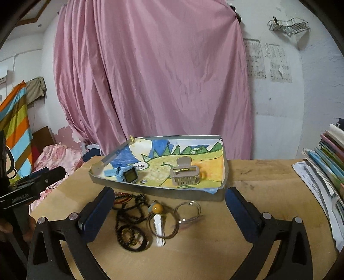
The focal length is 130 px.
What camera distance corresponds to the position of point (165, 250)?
0.512 ft

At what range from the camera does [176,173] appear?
0.884ft

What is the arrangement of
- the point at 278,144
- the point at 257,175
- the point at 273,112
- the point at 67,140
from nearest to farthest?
the point at 257,175 < the point at 273,112 < the point at 278,144 < the point at 67,140

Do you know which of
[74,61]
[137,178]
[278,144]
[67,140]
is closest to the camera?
[137,178]

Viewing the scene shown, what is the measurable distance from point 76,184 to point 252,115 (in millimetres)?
1004

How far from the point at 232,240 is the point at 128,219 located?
0.598 ft

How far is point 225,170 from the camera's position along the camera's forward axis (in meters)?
0.261

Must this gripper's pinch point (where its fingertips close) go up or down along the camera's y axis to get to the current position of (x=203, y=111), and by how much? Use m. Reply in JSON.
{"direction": "up", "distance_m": 0.277}

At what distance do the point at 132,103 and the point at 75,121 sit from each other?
77.1 centimetres

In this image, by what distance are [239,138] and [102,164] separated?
0.779 meters

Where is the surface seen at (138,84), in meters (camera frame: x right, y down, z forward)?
(-0.228, -0.474, 0.859)

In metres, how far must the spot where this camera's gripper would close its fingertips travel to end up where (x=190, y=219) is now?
0.114

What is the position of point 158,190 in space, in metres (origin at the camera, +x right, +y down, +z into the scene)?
(-0.022, 0.075, 0.243)

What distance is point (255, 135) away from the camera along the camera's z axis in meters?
0.791

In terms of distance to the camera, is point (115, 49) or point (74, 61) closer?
point (115, 49)

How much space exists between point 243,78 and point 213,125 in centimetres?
35.9

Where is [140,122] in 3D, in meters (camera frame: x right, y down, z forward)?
(-0.223, -0.206, 0.961)

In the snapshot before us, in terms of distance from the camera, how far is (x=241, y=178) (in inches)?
10.40

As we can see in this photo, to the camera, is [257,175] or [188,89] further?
[188,89]

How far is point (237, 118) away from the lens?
731 millimetres

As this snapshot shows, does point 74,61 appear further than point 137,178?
Yes

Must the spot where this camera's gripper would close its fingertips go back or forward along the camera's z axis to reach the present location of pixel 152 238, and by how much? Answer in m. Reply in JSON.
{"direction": "forward", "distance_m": 0.047}

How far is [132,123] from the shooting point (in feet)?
3.041

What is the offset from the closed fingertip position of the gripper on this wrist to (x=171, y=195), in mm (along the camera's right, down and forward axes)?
(2, 50, 115)

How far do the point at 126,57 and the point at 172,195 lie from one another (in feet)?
3.188

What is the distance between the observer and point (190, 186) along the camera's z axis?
266 millimetres

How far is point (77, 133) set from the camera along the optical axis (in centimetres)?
106.3
